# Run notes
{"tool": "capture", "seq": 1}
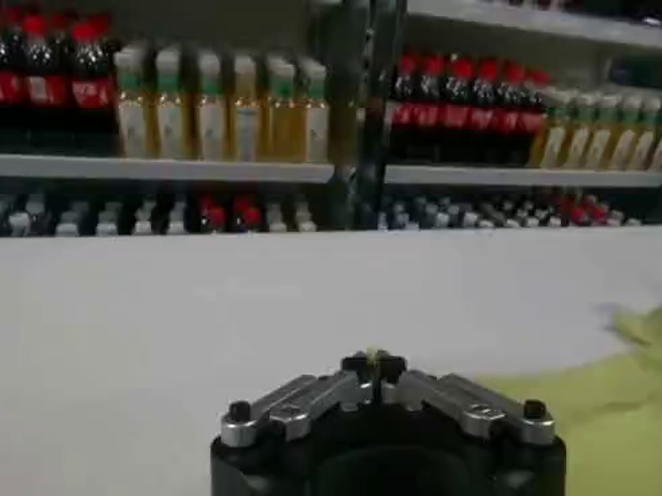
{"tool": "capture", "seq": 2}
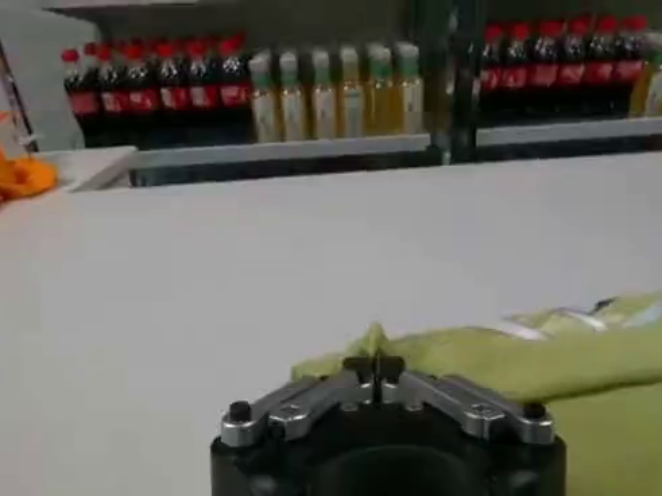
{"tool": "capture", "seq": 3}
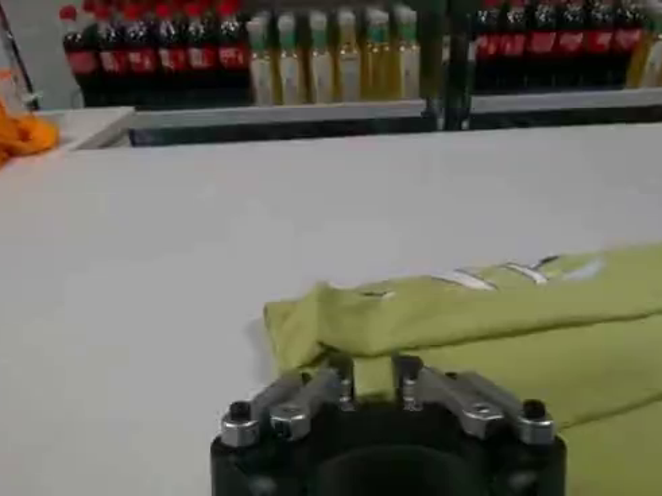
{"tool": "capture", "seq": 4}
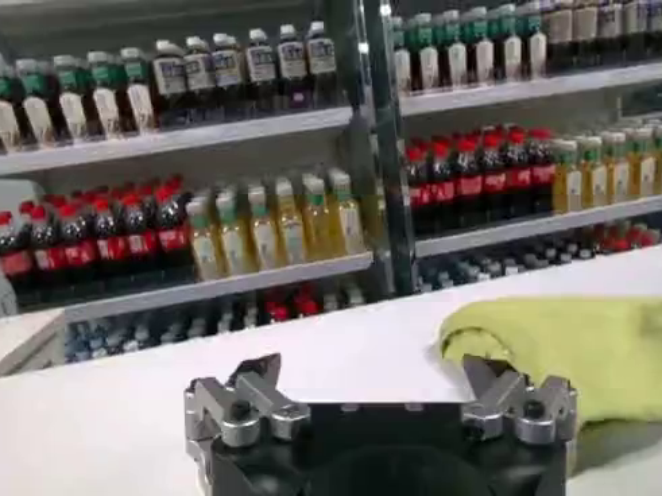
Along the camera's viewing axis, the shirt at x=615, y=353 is 0.376 metres out.
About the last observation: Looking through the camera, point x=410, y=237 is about 1.055 metres away.
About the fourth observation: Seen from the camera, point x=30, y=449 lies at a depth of 0.408 metres.
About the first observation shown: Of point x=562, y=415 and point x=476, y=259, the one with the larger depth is point x=476, y=259.
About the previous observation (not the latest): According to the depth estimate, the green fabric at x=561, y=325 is 0.279 metres from the camera.
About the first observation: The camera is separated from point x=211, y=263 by 0.407 metres.
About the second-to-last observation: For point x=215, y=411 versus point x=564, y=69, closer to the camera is point x=215, y=411.
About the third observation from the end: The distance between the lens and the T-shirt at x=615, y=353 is 0.252 metres.
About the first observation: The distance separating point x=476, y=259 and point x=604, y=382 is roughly 0.189 metres.
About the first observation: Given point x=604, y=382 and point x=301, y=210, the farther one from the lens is point x=301, y=210.
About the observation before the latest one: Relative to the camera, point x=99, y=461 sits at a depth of 0.214 metres.
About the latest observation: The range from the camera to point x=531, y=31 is 1.134 metres.
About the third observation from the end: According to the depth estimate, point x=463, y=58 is 0.956 metres from the camera.
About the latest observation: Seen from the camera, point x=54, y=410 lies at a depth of 0.471 metres.
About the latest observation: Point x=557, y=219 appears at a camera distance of 1.172 metres.
